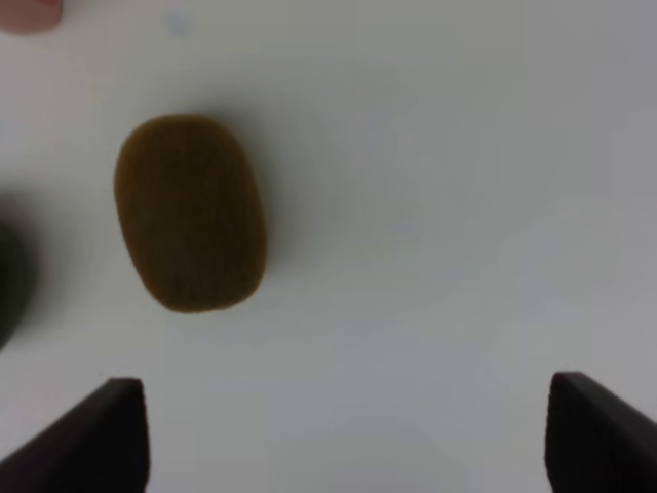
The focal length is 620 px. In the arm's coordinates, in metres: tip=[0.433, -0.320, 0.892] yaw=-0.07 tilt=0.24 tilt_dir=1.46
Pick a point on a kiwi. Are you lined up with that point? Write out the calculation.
Kiwi: at (186, 187)
Where the gripper would land: (332, 261)
Error right in the picture ≈ -0.059 m
Error up in the picture ≈ 0.037 m
Picture right, in the arm's axes = (cos(yaw), sin(yaw)) = (cos(-0.07), sin(-0.07)) = (0.998, -0.070)
Picture up, in the arm's axes = (-sin(yaw), cos(yaw)) = (0.070, 0.998)
Move = error right × picture right + error up × picture up = -0.059 × (0.998, -0.070) + 0.037 × (0.070, 0.998) = (-0.056, 0.041) m
New position = tip + move = (0.433, -0.320) + (-0.056, 0.041) = (0.377, -0.279) m
Length of the move = √((-0.056)² + 0.041²) = 0.069 m
Lined up (within 0.02 m)? 0.069 ≥ 0.02, so no
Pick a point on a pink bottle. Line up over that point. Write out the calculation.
Pink bottle: at (31, 20)
Where the gripper would land: (332, 261)
Error right in the picture ≈ -0.119 m
Error up in the picture ≈ 0.103 m
Picture right, in the arm's axes = (cos(yaw), sin(yaw)) = (cos(-0.07), sin(-0.07)) = (0.998, -0.070)
Picture up, in the arm's axes = (-sin(yaw), cos(yaw)) = (0.070, 0.998)
Move = error right × picture right + error up × picture up = -0.119 × (0.998, -0.070) + 0.103 × (0.070, 0.998) = (-0.112, 0.111) m
New position = tip + move = (0.433, -0.320) + (-0.112, 0.111) = (0.321, -0.209) m
Length of the move = √((-0.112)² + 0.111²) = 0.158 m
Lined up before moving (within 0.02 m)? 0.158 ≥ 0.02, so no
